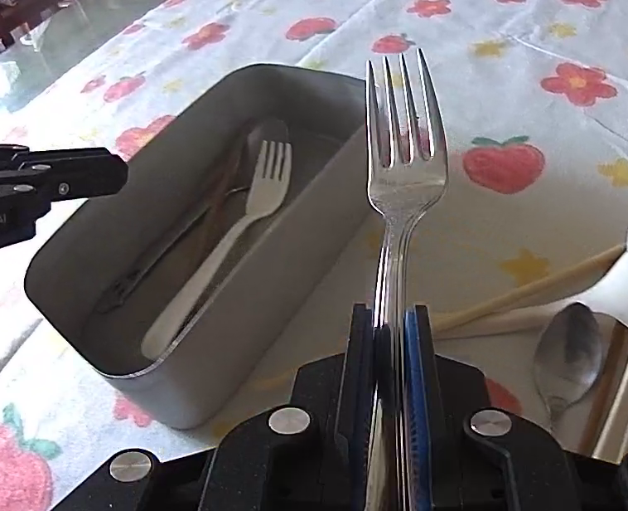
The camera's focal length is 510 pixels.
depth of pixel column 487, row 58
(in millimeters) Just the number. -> 360
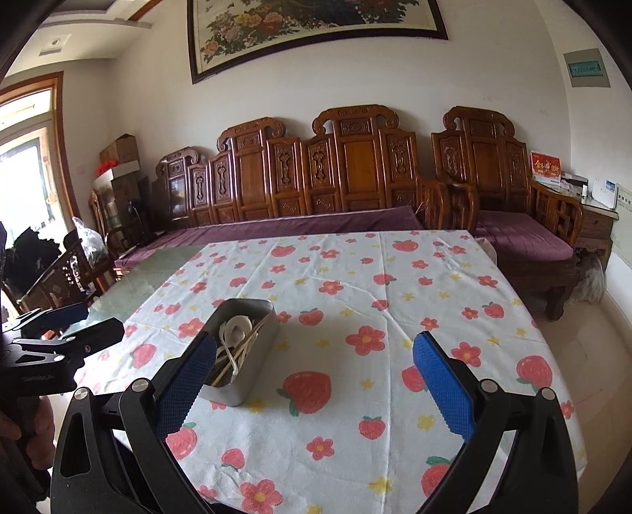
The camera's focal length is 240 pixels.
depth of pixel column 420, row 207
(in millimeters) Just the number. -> 1185
